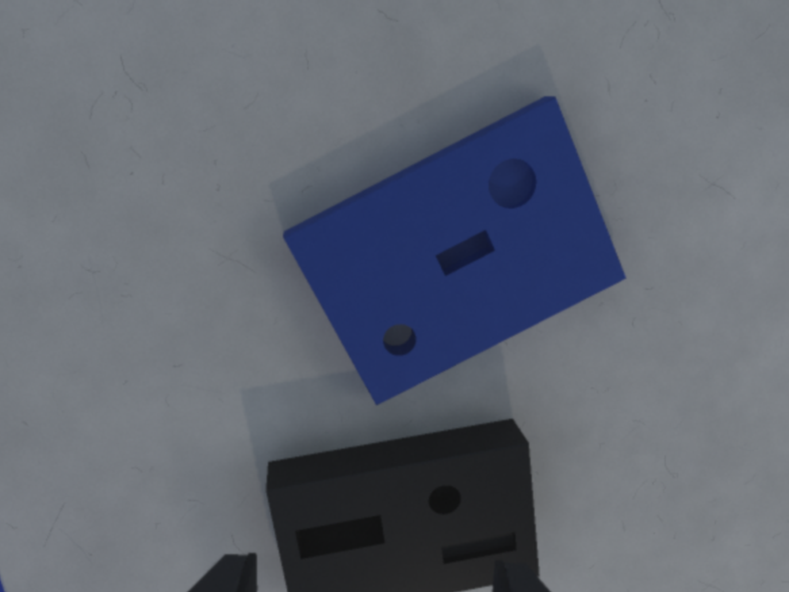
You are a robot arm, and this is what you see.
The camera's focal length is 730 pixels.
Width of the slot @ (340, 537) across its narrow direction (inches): 0.5
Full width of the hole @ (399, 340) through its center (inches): 0.4
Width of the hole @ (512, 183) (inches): 0.6
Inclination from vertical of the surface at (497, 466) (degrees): 90
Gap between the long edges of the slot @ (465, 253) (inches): 0.3
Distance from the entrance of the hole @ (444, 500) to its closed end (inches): 0.4
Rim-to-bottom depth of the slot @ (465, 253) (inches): 0.3
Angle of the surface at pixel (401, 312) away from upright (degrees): 90
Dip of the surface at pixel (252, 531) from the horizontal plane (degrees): 0
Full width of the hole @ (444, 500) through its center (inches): 0.5
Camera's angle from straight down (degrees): 17
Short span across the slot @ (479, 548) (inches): 0.3
